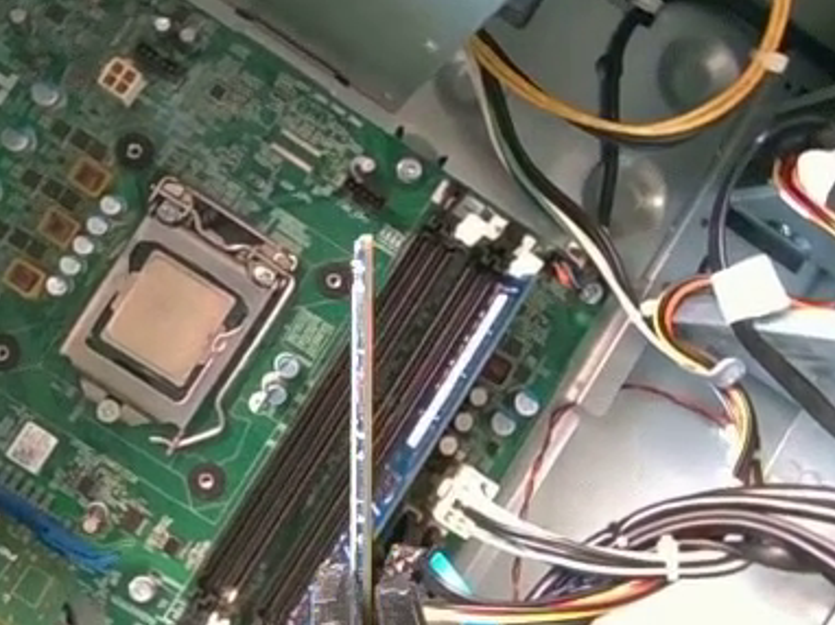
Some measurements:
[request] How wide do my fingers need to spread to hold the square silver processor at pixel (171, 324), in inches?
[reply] 1.9 inches
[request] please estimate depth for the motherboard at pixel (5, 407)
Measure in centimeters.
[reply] 26.9 centimeters
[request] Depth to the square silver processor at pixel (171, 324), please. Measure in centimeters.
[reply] 26.8 centimeters
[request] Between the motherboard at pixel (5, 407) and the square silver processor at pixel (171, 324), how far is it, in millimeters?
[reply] 58 millimeters
